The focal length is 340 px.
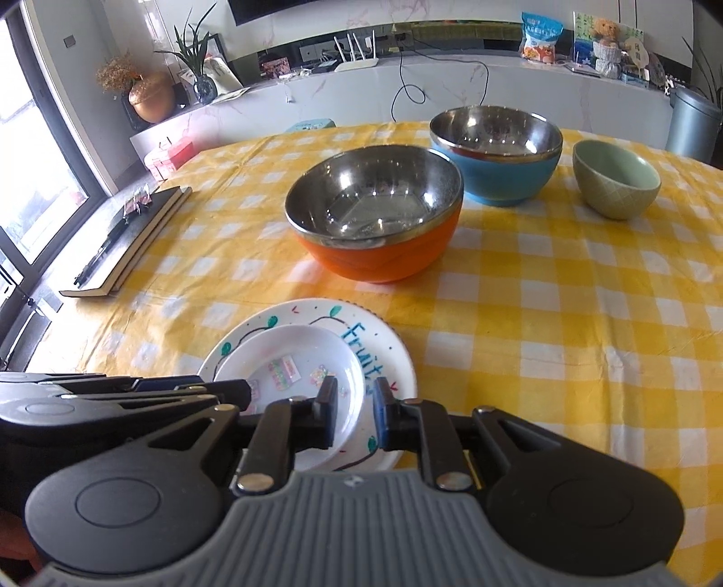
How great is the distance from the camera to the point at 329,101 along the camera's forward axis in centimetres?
129.2

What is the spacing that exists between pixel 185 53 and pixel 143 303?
1754 mm

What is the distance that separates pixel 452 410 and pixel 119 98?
2449 millimetres

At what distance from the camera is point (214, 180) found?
1.433 feet

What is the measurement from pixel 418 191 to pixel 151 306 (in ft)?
0.871

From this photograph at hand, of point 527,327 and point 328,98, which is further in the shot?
point 328,98

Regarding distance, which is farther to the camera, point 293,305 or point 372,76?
point 372,76

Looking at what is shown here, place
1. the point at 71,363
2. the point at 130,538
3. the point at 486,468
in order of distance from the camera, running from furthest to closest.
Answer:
the point at 71,363
the point at 486,468
the point at 130,538

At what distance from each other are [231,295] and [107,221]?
191.3 cm

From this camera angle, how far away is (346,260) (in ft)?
0.648

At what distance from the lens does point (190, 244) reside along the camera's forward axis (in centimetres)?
34.2

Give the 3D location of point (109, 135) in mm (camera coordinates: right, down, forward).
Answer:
(-1641, -1124, 1597)

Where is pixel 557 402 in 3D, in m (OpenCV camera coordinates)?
(0.114, 0.056, 0.162)

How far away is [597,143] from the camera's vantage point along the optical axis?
24.2cm

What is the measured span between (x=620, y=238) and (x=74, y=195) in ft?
8.999

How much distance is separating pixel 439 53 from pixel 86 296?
1538mm

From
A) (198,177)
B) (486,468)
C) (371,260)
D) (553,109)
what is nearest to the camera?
(486,468)

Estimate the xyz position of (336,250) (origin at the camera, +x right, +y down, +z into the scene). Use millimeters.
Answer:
(-11, -31, 191)

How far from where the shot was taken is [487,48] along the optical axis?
1104 millimetres

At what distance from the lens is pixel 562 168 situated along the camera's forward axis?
0.301 meters

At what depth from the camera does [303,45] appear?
1.295 metres

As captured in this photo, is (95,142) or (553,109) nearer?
(553,109)

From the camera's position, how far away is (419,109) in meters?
1.224
